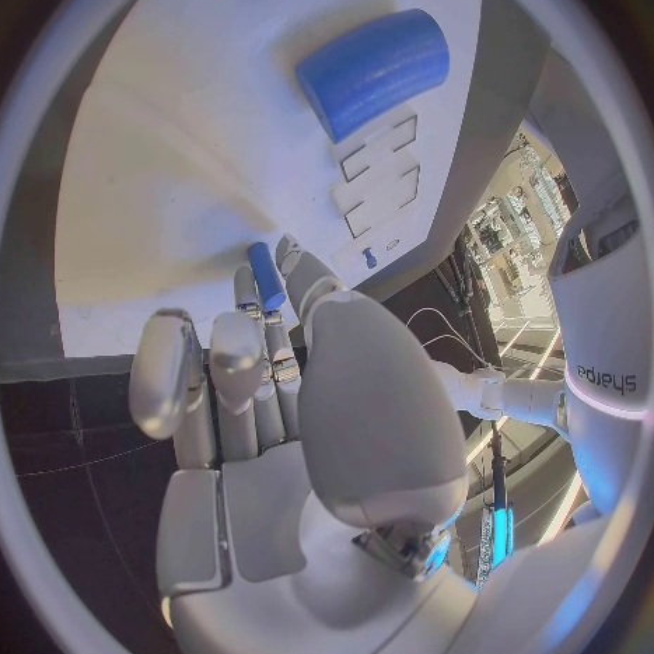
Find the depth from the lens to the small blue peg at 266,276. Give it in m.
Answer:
Roughly 0.120 m.
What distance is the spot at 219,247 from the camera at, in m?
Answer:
Roughly 0.116 m.
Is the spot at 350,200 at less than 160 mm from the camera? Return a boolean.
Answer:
True
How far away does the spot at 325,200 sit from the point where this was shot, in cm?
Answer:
Roughly 13.2 cm.
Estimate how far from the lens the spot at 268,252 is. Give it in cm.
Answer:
Roughly 12.6 cm.
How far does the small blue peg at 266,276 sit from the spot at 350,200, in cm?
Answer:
Roughly 7.3 cm.
